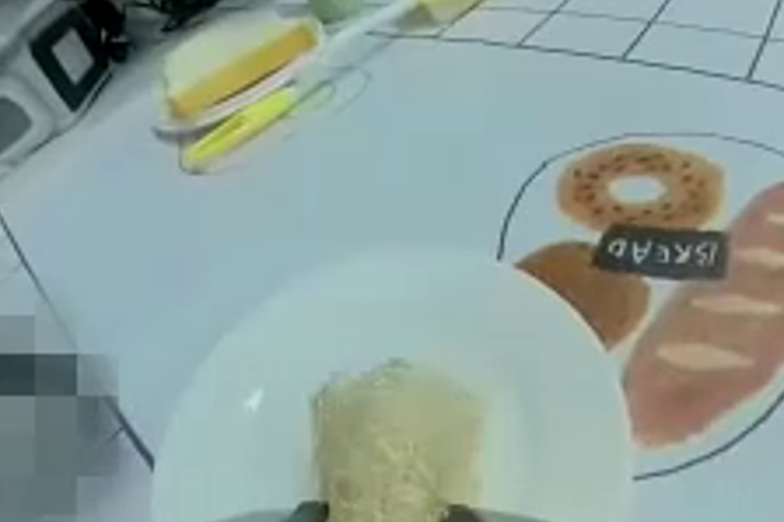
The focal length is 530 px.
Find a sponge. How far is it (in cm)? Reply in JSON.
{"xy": [236, 50], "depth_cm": 35.7}
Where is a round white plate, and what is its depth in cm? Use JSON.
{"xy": [460, 317], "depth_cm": 18.2}
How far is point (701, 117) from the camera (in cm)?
22.1
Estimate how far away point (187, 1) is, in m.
1.030
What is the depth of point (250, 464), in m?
0.170
